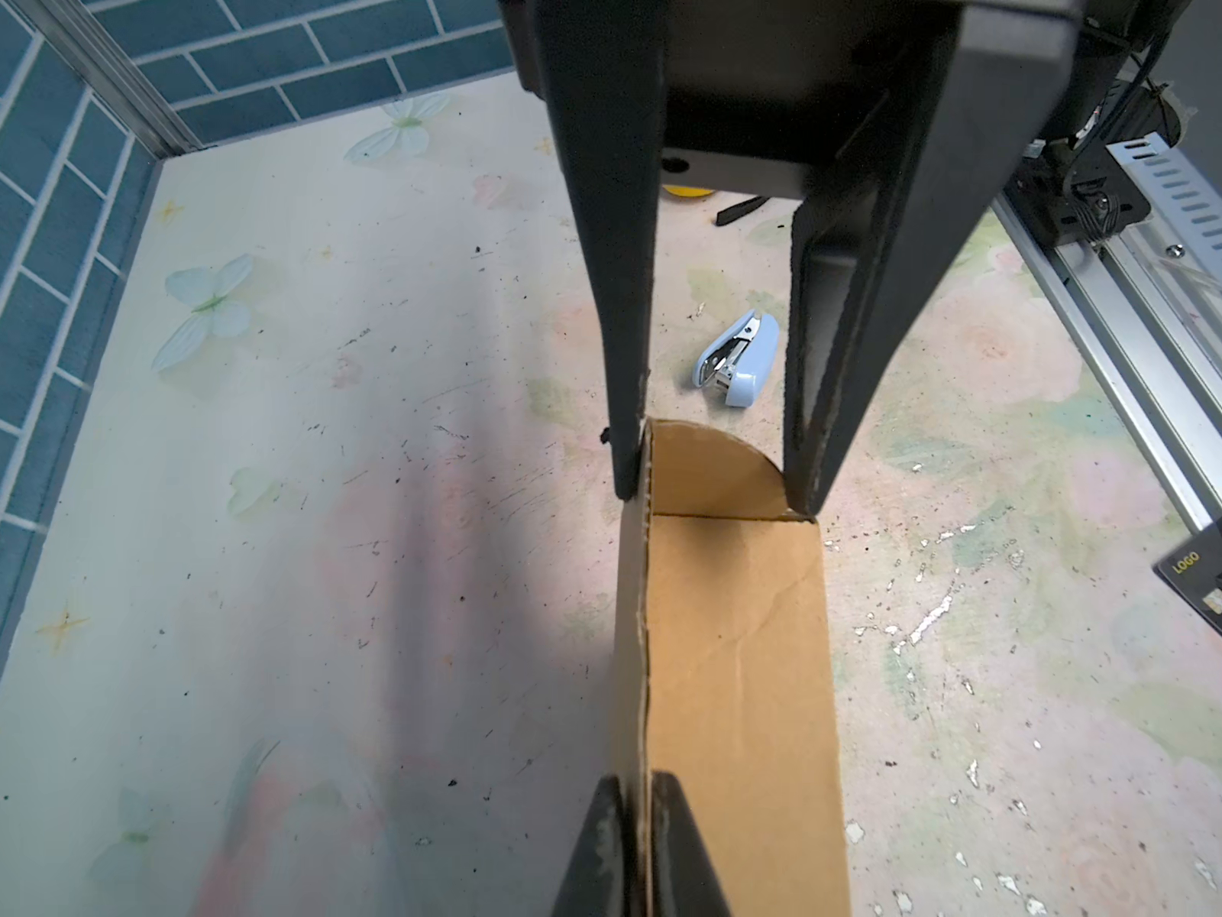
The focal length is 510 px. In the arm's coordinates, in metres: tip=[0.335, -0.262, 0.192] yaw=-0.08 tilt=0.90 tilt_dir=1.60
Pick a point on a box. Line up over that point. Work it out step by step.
Box: pixel (724, 676)
Where the gripper would land: (680, 769)
Gap right in the image ≈ 0.019 m
Gap up in the image ≈ 0.022 m
Image right, in the arm's axes = (cos(yaw), sin(yaw)) = (cos(-0.08), sin(-0.08)) = (0.997, -0.080)
Image up, in the arm's axes = (-sin(yaw), cos(yaw)) = (0.080, 0.997)
Move = gap right × image right + gap up × image up = 0.019 × (0.997, -0.080) + 0.022 × (0.080, 0.997) = (0.021, 0.020) m
New position = tip + move = (0.335, -0.262) + (0.021, 0.020) = (0.356, -0.242) m
Length of the move = √(0.021² + 0.020²) = 0.029 m
Lined up already (within 0.02 m)? 0.029 ≥ 0.02, so no
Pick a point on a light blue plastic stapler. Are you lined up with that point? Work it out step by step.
Light blue plastic stapler: pixel (734, 364)
Where the gripper would land: (680, 769)
Gap right in the image ≈ 0.044 m
Gap up in the image ≈ 0.208 m
Image right, in the arm's axes = (cos(yaw), sin(yaw)) = (cos(-0.08), sin(-0.08)) = (0.997, -0.080)
Image up, in the arm's axes = (-sin(yaw), cos(yaw)) = (0.080, 0.997)
Move = gap right × image right + gap up × image up = 0.044 × (0.997, -0.080) + 0.208 × (0.080, 0.997) = (0.061, 0.204) m
New position = tip + move = (0.335, -0.262) + (0.061, 0.204) = (0.396, -0.058) m
Length of the move = √(0.061² + 0.204²) = 0.213 m
Lined up (within 0.02 m)? 0.213 ≥ 0.02, so no
